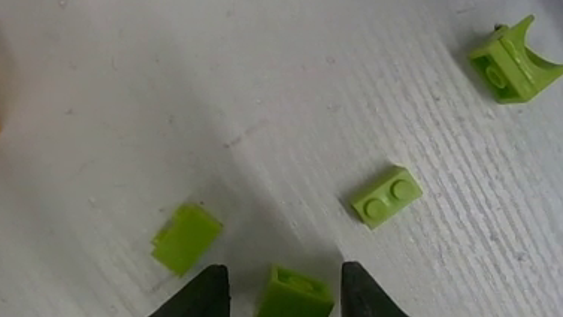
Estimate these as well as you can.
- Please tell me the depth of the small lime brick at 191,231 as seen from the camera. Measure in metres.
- About 0.146 metres.
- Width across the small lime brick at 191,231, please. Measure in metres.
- Approximately 0.012 metres.
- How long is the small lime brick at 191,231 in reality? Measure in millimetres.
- 16 millimetres, roughly.
